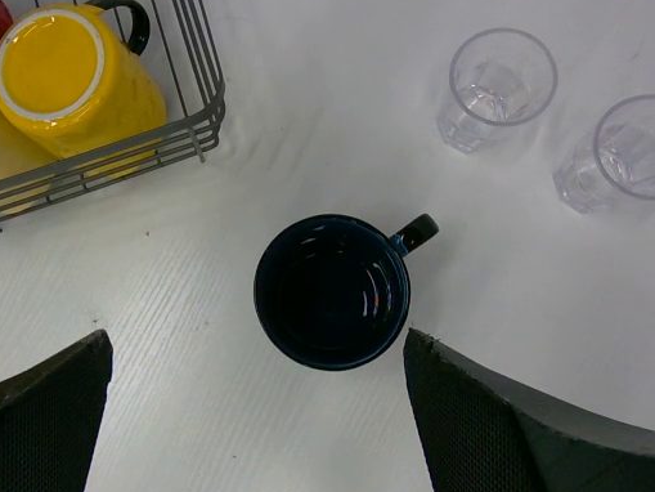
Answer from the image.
How broad is the dark blue mug at pixel [331, 276] (cm)?
=> 9 cm.
how far away is the dark blue mug at pixel [331, 276] from the camera in this shot
I need it in cm.
=> 37 cm.
